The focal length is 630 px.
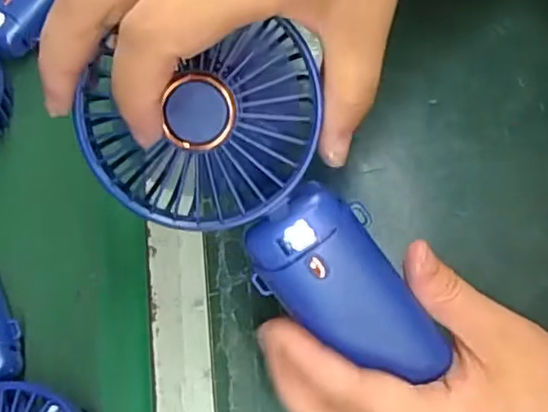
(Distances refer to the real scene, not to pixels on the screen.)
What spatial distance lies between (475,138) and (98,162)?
8.96 inches

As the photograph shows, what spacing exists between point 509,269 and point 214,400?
172mm

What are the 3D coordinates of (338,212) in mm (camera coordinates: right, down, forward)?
(25, 2, 248)

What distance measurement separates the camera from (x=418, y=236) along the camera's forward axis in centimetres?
35.3

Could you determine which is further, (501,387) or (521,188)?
(521,188)

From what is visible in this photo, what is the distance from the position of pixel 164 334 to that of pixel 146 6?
0.215 meters

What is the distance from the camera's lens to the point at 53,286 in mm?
371

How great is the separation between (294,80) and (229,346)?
6.71 inches

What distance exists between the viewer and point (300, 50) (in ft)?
0.713

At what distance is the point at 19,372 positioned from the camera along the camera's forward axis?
338 millimetres

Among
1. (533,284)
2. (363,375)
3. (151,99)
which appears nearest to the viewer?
(151,99)

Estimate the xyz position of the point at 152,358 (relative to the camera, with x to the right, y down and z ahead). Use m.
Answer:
(-0.067, 0.084, 0.348)

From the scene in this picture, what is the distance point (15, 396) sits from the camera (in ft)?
1.036

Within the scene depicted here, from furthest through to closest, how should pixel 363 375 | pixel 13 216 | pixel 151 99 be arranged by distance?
pixel 13 216 → pixel 363 375 → pixel 151 99

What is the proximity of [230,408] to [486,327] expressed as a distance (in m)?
0.142

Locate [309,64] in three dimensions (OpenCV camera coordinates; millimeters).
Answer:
(12, -49, 218)

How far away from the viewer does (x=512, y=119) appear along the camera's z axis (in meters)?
0.367

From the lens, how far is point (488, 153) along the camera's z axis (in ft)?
1.188

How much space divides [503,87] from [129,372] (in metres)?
0.274

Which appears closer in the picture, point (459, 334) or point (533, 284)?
point (459, 334)

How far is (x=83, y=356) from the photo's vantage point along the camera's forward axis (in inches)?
14.36

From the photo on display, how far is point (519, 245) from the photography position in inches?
13.70
